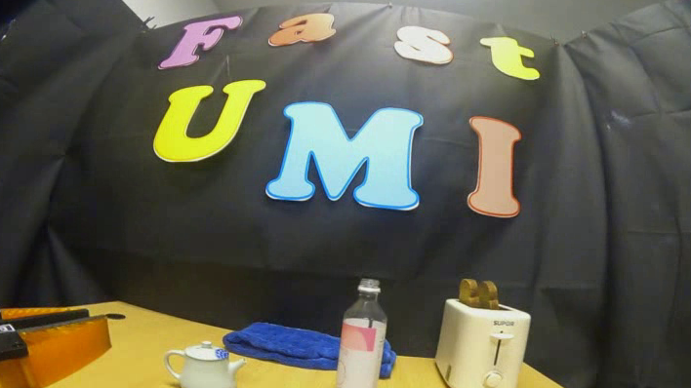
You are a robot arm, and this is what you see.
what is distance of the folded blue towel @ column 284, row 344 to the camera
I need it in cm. 50.2 cm.
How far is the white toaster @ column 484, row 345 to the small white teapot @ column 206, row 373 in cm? 40.3 cm.
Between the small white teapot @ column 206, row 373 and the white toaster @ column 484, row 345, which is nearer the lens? The small white teapot.
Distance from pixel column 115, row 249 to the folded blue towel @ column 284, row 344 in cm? 61.0 cm.
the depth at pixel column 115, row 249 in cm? 69.8 cm.
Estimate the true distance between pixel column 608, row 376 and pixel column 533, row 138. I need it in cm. 77.3 cm.
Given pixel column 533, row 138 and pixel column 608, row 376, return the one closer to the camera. Pixel column 608, row 376.
